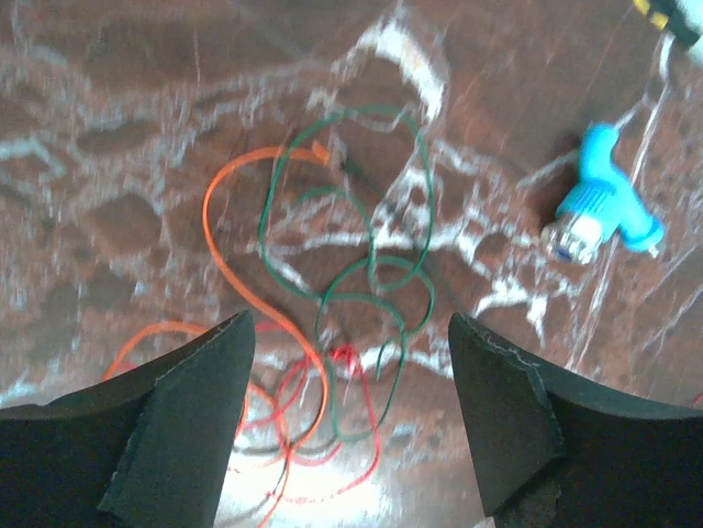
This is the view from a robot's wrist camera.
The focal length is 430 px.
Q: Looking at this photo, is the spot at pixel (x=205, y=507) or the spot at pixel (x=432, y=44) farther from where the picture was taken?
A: The spot at pixel (x=432, y=44).
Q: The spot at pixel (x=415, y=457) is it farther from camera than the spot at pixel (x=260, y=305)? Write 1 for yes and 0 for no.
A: 1
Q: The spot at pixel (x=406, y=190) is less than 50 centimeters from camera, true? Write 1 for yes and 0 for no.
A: 1
